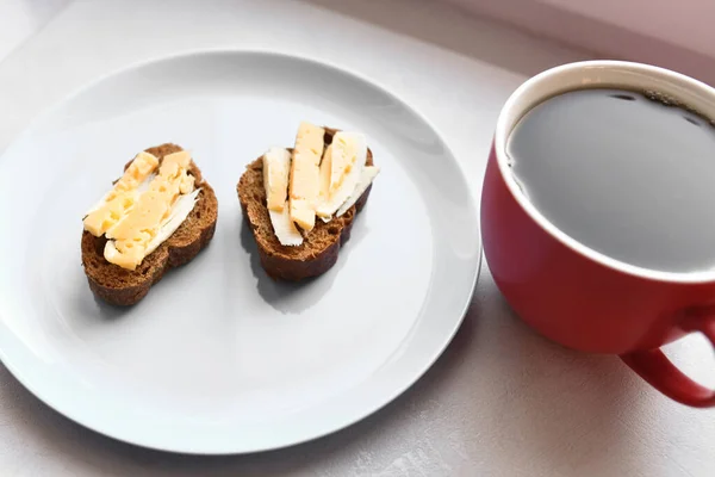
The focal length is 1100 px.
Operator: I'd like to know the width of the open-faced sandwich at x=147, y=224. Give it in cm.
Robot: around 4.7cm
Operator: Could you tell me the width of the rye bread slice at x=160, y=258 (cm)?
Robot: around 4.8cm
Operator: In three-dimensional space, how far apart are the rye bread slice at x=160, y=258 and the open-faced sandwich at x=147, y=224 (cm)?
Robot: around 1.8cm
